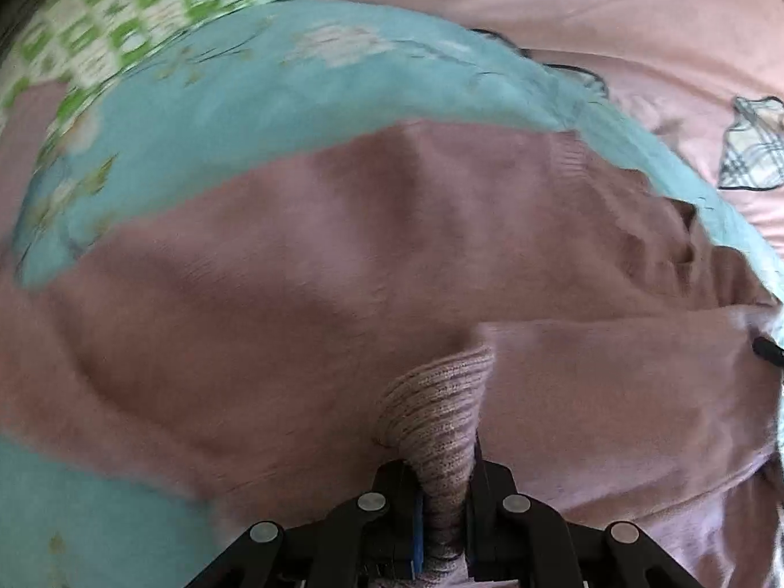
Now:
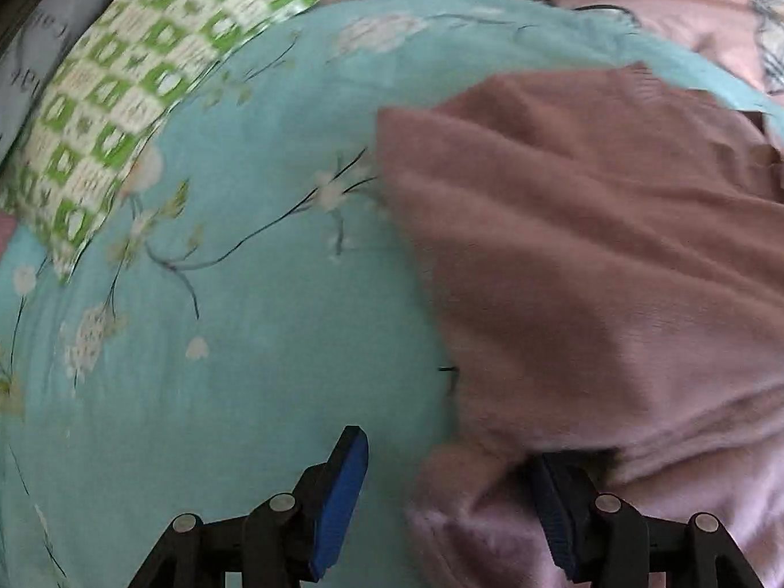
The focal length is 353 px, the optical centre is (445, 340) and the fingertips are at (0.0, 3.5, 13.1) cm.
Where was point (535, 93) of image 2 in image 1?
[440, 144]
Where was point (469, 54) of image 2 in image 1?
[415, 88]
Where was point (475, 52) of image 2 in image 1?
[421, 88]
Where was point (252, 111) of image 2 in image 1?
[193, 97]
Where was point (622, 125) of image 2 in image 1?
[524, 193]
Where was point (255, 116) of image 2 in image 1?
[193, 104]
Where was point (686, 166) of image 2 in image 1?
[581, 248]
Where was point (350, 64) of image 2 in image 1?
[298, 71]
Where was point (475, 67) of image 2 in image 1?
[413, 104]
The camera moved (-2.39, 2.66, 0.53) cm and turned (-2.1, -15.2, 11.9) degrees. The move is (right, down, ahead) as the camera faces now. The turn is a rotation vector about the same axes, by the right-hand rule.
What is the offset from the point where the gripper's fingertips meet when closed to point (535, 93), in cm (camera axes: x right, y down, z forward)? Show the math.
In image 1: (440, 144)
Lens distortion: too large to triangulate
Estimated depth ≈ 17.1 cm
Right of the camera ≈ 5.5 cm
Down from the camera ≈ -15.1 cm
Offset = (right, down, depth) − fingertips = (5.5, -15.1, 17.1) − (0.0, 3.5, 13.1) = (5.5, -18.6, 4.0) cm
Between the fingers? no
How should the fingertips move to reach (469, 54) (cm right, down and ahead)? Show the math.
In image 1: (415, 88)
Lens distortion: too large to triangulate
Estimated depth ≈ 19.9 cm
Right of the camera ≈ 1.8 cm
Down from the camera ≈ -21.5 cm
Offset = (right, down, depth) − fingertips = (1.8, -21.5, 19.9) − (0.0, 3.5, 13.1) = (1.8, -25.0, 6.8) cm
Between the fingers? no
